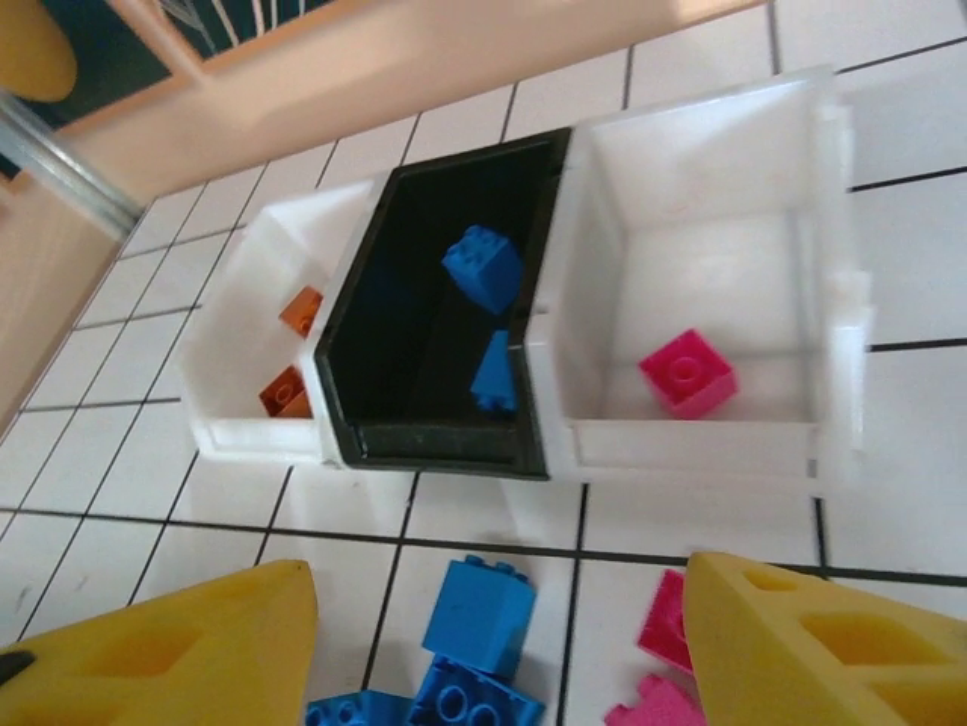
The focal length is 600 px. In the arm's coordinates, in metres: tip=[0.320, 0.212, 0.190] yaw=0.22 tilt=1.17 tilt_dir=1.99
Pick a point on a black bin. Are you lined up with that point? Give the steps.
Black bin: pixel (438, 446)
Spot straight below the gripper: (685, 715)
Offset right in the picture ≈ -0.093 m
Offset up in the picture ≈ 0.122 m
Picture right, in the arm's axes = (cos(yaw), sin(yaw)) = (cos(0.22), sin(0.22)) = (0.976, 0.218)
Picture up, in the arm's axes = (-sin(yaw), cos(yaw)) = (-0.218, 0.976)
Move = offset right × picture right + offset up × picture up = -0.093 × (0.976, 0.218) + 0.122 × (-0.218, 0.976) = (-0.117, 0.099) m
New position = tip + move = (0.320, 0.212) + (-0.117, 0.099) = (0.203, 0.311) m
Length of the move = √((-0.117)² + 0.099²) = 0.153 m
Lined up (within 0.02 m)? 0.153 ≥ 0.02, so no
